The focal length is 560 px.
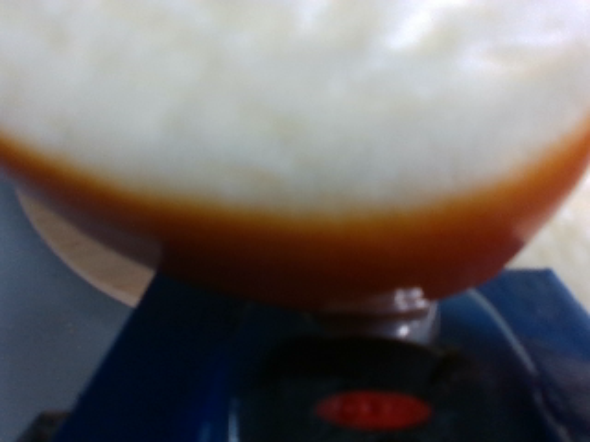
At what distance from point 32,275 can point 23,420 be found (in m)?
0.03

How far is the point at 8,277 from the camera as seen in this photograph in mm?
134

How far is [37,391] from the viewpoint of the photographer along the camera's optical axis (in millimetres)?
128

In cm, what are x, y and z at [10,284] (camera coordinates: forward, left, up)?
(13.4, 6.9, -1.5)

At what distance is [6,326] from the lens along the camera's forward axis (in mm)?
132

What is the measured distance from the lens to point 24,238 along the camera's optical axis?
13.7 cm

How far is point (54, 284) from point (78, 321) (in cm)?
1.1

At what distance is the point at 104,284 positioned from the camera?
0.12m

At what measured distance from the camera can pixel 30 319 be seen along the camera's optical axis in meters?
0.13

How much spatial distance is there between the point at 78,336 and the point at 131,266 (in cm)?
2.4

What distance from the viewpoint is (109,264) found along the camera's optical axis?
122 millimetres

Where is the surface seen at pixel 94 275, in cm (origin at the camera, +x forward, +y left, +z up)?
(12.1, 4.5, -1.2)

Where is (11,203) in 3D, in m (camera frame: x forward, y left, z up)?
(0.139, 0.072, 0.004)

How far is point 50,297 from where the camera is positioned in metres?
0.13

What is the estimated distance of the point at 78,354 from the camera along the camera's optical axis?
0.425ft
